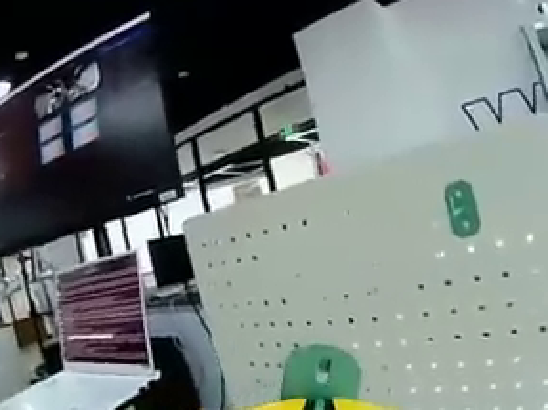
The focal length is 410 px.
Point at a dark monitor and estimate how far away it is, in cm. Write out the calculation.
Pixel: (167, 252)
Endpoints: (165, 239), (177, 286)
Size in pixels = sqrt((177 - 165)^2 + (286 - 239)^2) = 49 px
Real size: about 34.5 cm
Depth = focal length * real size / size in pixels = 410 * 34.5 / 49 = 288.7 cm
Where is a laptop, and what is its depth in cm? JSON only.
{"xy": [100, 294], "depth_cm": 74.9}
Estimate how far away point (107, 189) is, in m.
0.641
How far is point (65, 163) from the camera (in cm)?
65.2
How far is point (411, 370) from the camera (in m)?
0.350
